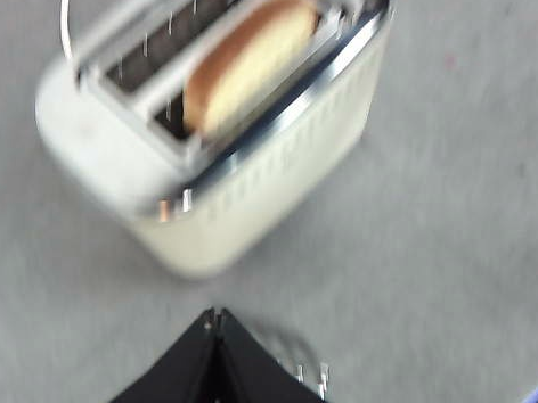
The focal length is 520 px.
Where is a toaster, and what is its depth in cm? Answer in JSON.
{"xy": [198, 198], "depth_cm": 31.7}
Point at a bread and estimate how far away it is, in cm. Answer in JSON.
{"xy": [249, 58], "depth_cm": 31.0}
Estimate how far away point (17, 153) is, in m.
0.56
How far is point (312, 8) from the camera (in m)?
0.35
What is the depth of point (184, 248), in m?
0.39
